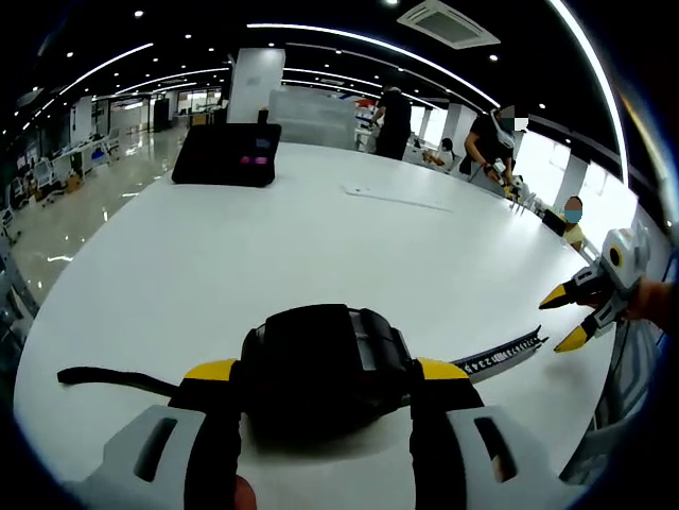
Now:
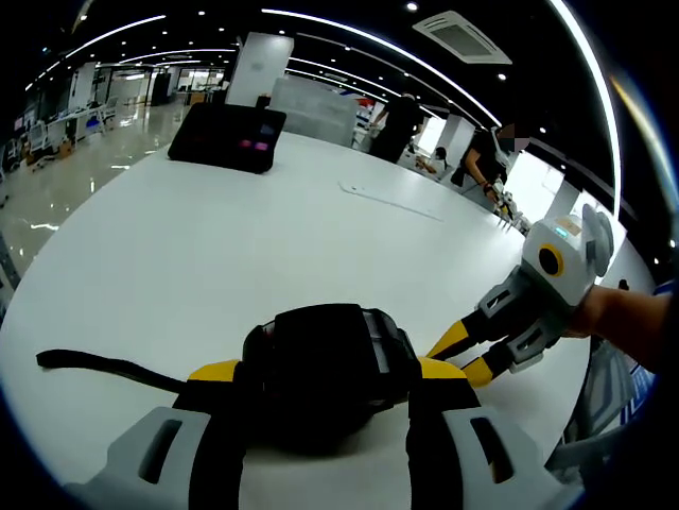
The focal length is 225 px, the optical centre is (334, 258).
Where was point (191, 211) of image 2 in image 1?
[197, 231]
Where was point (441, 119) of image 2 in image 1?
[442, 110]
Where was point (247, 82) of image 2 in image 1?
[245, 98]
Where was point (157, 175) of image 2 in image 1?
[162, 199]
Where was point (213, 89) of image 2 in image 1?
[213, 109]
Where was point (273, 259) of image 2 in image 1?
[277, 269]
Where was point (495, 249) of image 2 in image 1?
[511, 234]
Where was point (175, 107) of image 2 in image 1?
[178, 131]
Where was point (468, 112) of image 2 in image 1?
[467, 98]
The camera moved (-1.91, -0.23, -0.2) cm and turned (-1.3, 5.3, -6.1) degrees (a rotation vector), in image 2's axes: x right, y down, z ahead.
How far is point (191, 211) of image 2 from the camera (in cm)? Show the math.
Same point in image 1: (197, 231)
Lens distortion: too large to triangulate
Depth: about 25.9 cm
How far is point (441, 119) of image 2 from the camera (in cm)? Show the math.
Same point in image 1: (442, 110)
Lens distortion: too large to triangulate
Depth: about 517.5 cm
